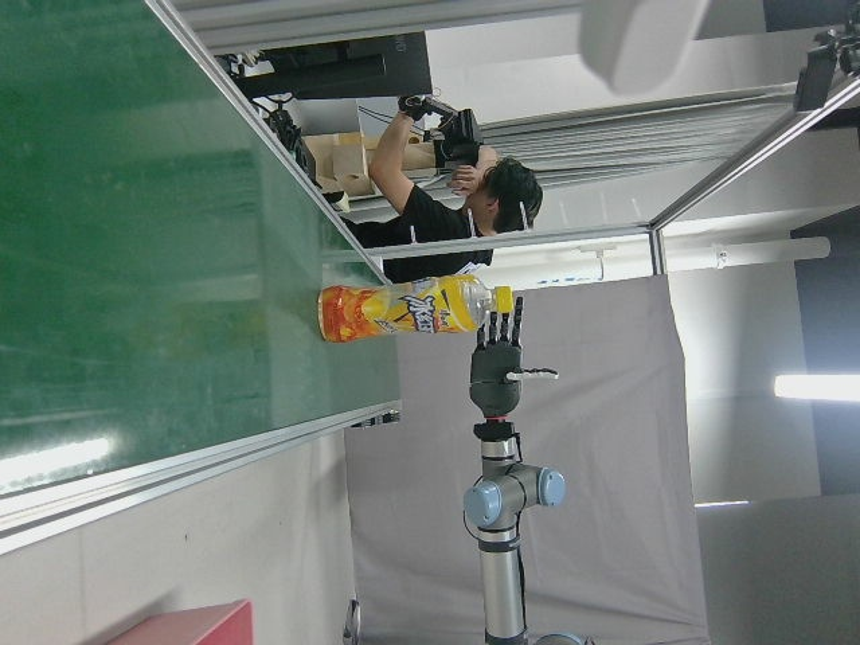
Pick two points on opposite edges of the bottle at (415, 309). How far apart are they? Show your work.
Real span ≈ 5.7 cm
Endpoints: (413, 283), (418, 331)
Span in pixels = sqrt((418 - 413)^2 + (331 - 283)^2) = 48 px
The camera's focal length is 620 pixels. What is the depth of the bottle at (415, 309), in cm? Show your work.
Depth = focal length * real span / span in pixels = 620 * 5.7 / 48 = 73.6 cm
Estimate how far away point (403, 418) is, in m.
1.690
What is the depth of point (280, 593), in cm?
106.0
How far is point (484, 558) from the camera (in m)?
1.190
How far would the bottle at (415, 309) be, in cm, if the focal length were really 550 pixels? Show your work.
Depth = focal length * real span / span in pixels = 550 * 5.7 / 48 = 65.3 cm
